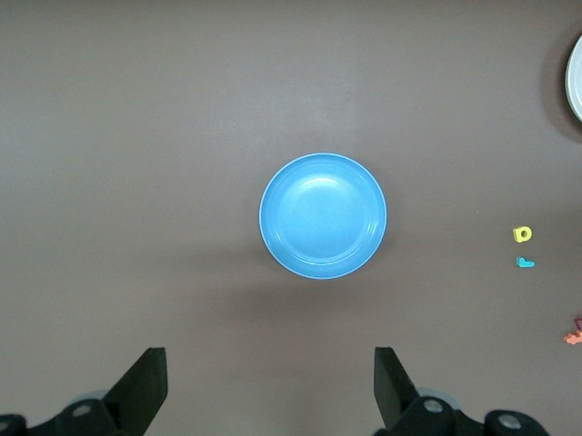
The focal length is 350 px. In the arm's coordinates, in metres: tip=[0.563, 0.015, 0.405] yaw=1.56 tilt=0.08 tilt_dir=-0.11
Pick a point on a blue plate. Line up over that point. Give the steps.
Blue plate: at (322, 213)
Spot straight below the gripper: (289, 218)
Gap right in the image ≈ 0.053 m
Gap up in the image ≈ 0.009 m
Image right, in the arm's axes = (cos(yaw), sin(yaw)) = (cos(1.56), sin(1.56)) = (0.011, 1.000)
Image up, in the arm's axes = (-sin(yaw), cos(yaw)) = (-1.000, 0.011)
Move = gap right × image right + gap up × image up = 0.053 × (0.011, 1.000) + 0.009 × (-1.000, 0.011) = (-0.008, 0.053) m
Target = tip + move = (0.563, 0.015) + (-0.008, 0.053) = (0.555, 0.068) m
Length of the move = √((-0.008)² + 0.053²) = 0.054 m
Already lined up (within 0.02 m)? 0.054 ≥ 0.02, so no
